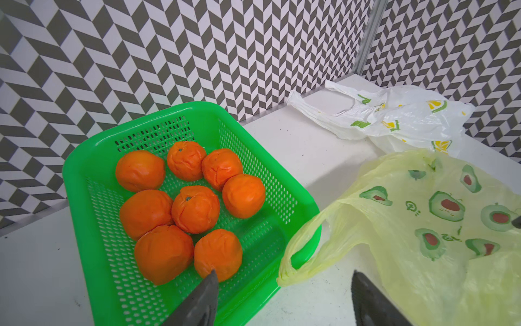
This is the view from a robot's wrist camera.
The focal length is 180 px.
Prompt: How far does the hand need to go straight ahead to be even with the yellow-green bag near (x=431, y=213), in millimetres?
Response: 161 millimeters

Prompt: How far does the hand need to go straight ahead to be even with the orange near (x=218, y=254), in millimetres?
Response: 117 millimeters

Prompt: How far across, left or right, is the orange near (x=218, y=254) from the jaws, in millimetres?
Response: 78 millimeters left

Prompt: Check whether the yellow-green bag near (x=431, y=213) lies right of the TCP. Return a boolean.
Response: True

